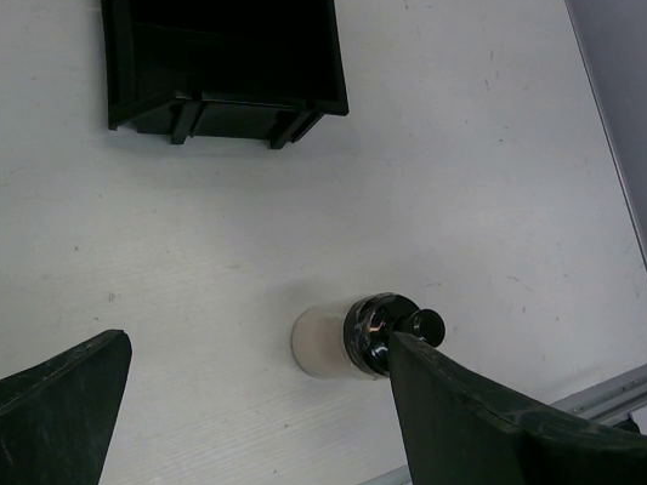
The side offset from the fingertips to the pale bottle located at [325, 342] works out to 4.3 cm to the right.
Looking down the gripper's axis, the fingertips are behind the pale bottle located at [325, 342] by 11.3 cm.
